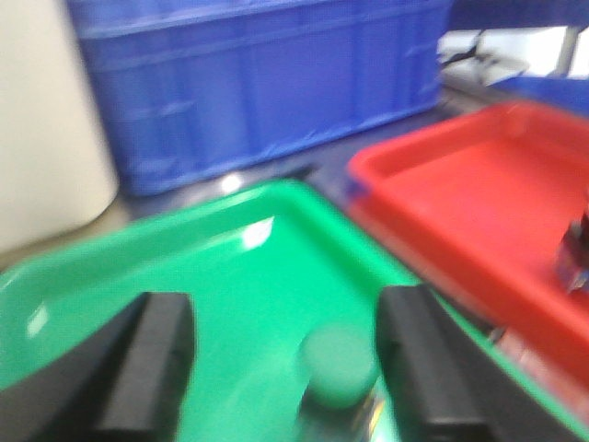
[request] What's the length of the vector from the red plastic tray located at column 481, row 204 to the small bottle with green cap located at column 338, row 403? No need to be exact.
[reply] around 28 centimeters
